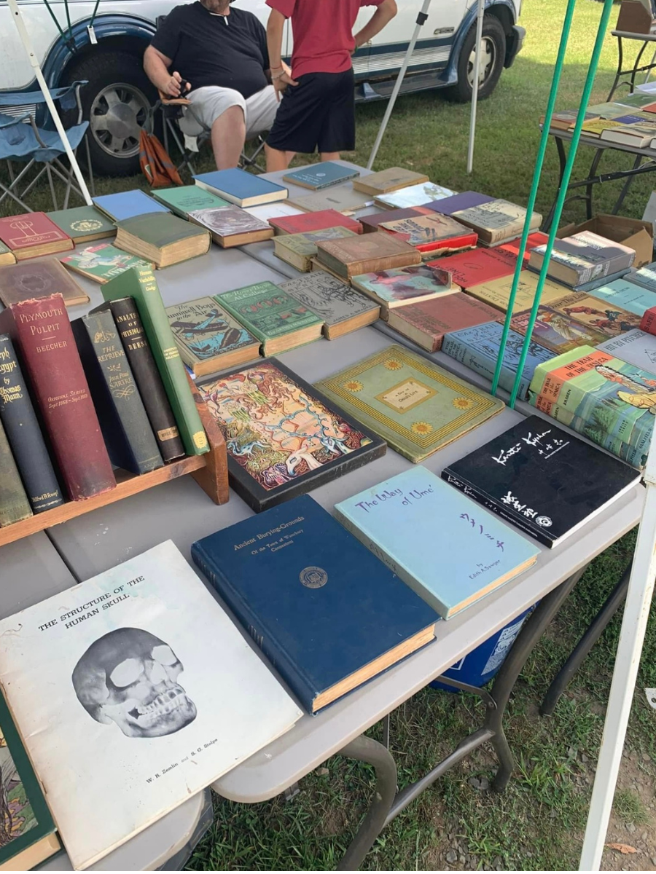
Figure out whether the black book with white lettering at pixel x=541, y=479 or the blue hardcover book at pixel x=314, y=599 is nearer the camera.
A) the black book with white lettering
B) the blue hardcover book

B) the blue hardcover book

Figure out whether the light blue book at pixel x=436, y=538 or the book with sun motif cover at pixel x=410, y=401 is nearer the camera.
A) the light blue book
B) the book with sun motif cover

A) the light blue book

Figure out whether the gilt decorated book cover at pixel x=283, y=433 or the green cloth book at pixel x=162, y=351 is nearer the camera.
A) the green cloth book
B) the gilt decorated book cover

A) the green cloth book

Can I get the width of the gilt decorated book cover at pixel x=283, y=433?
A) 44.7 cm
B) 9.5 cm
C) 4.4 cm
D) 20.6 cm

D) 20.6 cm

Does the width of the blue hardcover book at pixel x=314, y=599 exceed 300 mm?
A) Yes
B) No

B) No

